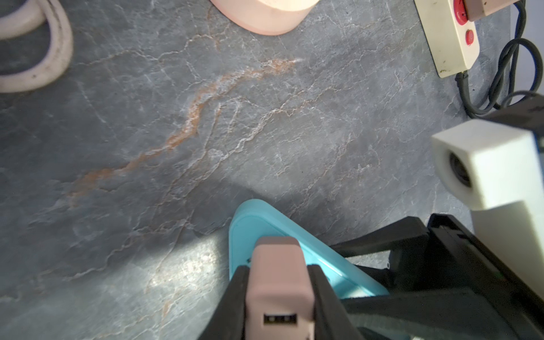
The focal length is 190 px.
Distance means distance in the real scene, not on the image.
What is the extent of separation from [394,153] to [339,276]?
0.170 m

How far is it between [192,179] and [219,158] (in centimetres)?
2.2

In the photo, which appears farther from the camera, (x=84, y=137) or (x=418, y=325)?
(x=84, y=137)

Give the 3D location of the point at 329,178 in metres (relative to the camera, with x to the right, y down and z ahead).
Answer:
(0.052, 0.009, 0.181)

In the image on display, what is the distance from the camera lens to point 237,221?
10.6 centimetres

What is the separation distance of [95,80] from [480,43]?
1.619 ft

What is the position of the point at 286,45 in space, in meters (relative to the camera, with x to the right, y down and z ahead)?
(0.010, -0.091, 0.153)

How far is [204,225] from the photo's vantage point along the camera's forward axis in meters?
0.133

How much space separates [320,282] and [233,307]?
33mm

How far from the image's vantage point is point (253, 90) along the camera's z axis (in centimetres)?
14.3

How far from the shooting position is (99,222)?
10.7 centimetres

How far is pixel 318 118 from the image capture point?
0.171 meters

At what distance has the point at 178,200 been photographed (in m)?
0.125

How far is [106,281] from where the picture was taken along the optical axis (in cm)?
11.0

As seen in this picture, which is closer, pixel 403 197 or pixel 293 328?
pixel 293 328

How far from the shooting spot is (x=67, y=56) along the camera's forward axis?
92mm
